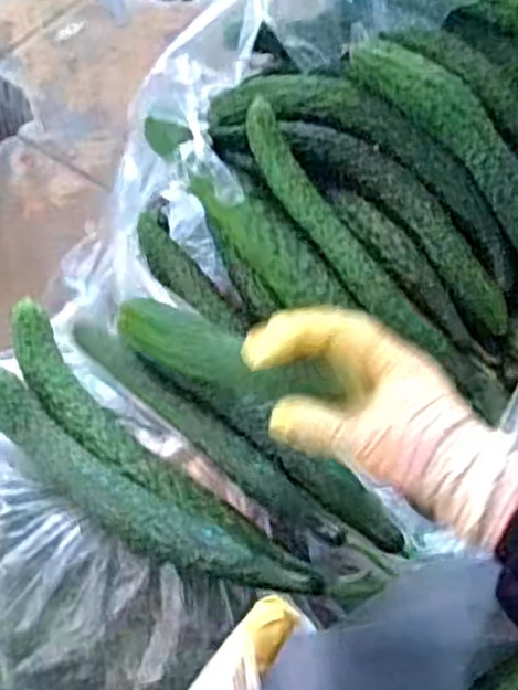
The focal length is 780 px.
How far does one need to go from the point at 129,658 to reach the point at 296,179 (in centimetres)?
37.0

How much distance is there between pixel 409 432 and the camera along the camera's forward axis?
392mm

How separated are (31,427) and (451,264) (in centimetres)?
34.6

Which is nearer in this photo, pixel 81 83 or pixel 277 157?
pixel 277 157

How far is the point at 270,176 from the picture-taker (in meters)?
0.620

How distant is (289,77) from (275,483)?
0.356 meters

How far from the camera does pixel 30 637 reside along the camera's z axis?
1.612 ft

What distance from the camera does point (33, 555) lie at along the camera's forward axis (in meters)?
0.509

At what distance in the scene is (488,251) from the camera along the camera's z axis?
0.638 metres

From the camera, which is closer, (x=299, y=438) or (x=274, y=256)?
(x=299, y=438)

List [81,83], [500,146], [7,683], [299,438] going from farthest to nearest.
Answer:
1. [81,83]
2. [500,146]
3. [7,683]
4. [299,438]

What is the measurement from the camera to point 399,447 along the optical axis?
39.1 cm

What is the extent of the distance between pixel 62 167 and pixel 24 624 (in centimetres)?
70.6

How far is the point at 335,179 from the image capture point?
0.648 metres

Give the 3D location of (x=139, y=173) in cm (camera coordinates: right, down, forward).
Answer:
(-9.9, -14.2, 66.3)

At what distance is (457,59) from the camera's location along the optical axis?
633 millimetres

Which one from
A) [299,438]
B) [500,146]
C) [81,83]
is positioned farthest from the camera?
[81,83]

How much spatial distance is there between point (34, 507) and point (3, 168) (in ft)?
2.173

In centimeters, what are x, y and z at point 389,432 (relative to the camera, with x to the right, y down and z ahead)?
(6.7, 4.4, 39.3)

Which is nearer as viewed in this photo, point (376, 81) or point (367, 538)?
point (367, 538)

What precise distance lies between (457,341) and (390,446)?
247 mm

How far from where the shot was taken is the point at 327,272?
607 mm

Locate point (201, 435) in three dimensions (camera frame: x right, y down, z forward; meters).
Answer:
(-0.041, 0.065, 0.559)
